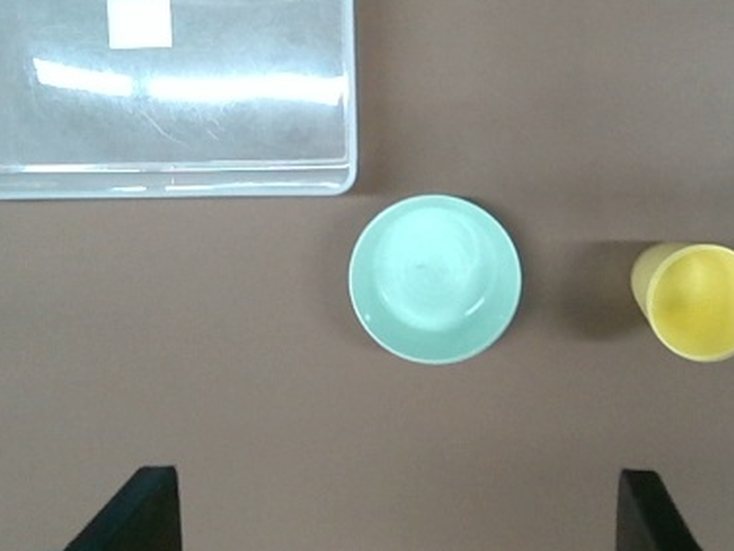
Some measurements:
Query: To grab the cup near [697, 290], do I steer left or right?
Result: Right, that's it.
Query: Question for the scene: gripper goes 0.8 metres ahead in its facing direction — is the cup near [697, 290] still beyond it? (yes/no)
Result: no
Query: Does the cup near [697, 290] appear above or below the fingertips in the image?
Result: The cup near [697, 290] appears above the fingertips in the image.
